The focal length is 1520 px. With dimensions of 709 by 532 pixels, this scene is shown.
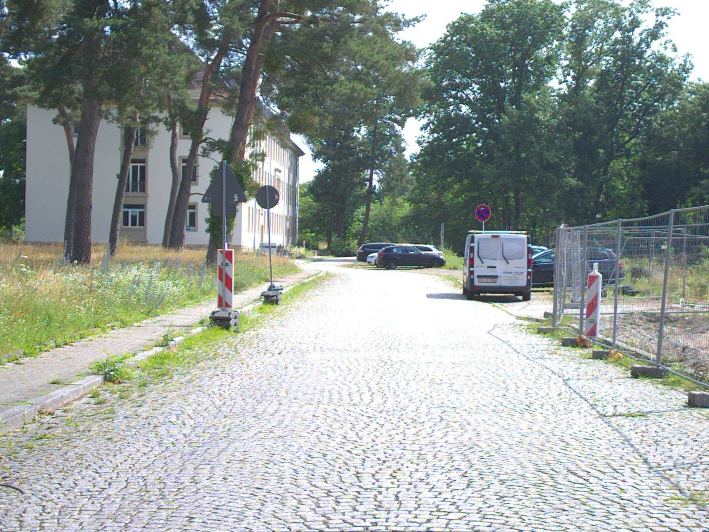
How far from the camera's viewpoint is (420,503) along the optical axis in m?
8.75

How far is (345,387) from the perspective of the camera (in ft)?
52.0

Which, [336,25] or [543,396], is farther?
[336,25]

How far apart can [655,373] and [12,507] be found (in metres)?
10.6

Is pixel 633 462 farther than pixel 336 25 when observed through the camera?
No

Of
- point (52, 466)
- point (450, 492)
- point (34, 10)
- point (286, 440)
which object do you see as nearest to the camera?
point (450, 492)

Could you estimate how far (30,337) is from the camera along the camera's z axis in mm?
19194

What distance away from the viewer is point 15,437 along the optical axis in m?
12.2

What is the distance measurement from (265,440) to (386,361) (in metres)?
8.23

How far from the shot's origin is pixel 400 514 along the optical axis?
8348mm

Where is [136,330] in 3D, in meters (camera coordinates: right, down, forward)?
(-3.58, 1.05, 25.03)

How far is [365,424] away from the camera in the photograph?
12524 millimetres

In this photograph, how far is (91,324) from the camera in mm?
22684

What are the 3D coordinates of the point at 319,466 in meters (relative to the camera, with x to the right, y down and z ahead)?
(-0.24, 1.33, 10.16)

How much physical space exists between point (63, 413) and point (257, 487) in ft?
16.1

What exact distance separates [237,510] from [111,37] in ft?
137

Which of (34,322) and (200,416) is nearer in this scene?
(200,416)

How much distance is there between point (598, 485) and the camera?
9498 mm

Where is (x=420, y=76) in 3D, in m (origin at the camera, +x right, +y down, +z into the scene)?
(2.53, -7.16, 57.93)

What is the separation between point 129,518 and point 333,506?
3.82 ft

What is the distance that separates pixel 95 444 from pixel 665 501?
4526 mm

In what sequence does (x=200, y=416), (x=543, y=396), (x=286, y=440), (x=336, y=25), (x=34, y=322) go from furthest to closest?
(x=336, y=25)
(x=34, y=322)
(x=543, y=396)
(x=200, y=416)
(x=286, y=440)

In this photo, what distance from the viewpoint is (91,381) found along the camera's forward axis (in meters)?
16.1
